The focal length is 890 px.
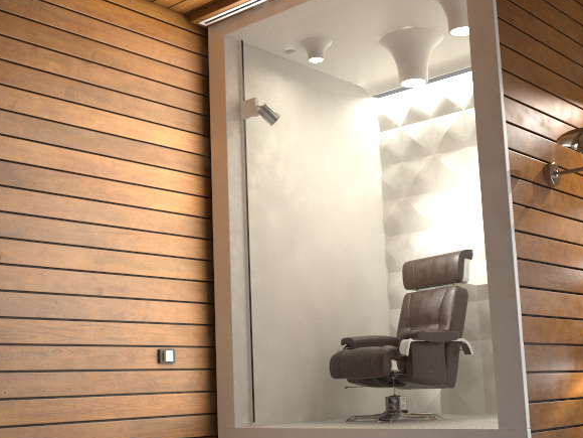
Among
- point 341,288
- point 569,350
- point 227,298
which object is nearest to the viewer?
point 569,350

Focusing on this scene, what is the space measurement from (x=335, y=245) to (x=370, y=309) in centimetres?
58

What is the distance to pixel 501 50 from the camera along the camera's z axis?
14.5ft

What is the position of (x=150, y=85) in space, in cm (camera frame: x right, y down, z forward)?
(-86, -81, 540)

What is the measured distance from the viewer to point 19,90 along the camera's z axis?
4684 millimetres

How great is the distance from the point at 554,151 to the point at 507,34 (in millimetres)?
683

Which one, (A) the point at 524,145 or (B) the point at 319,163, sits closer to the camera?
(A) the point at 524,145

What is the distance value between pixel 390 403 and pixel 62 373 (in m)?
2.08

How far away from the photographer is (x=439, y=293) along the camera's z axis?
5.82 metres

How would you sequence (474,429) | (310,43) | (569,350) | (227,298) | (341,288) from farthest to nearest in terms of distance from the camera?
(341,288) > (310,43) > (227,298) > (569,350) > (474,429)

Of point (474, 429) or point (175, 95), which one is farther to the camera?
point (175, 95)

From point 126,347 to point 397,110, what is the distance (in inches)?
117

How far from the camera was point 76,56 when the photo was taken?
5011mm

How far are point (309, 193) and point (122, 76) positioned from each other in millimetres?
1570

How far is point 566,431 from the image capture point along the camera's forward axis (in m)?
4.36

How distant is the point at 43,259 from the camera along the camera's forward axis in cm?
463

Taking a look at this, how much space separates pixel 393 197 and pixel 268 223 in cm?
136

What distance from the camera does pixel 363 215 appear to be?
6.56 metres

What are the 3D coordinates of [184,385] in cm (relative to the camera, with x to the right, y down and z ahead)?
(-63, 98, 524)

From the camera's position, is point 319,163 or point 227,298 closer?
point 227,298

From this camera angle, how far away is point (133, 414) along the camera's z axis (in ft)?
16.1

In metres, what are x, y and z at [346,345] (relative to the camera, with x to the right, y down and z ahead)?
(0.36, 0.83, 5.83)

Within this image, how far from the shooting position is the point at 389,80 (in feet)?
21.8
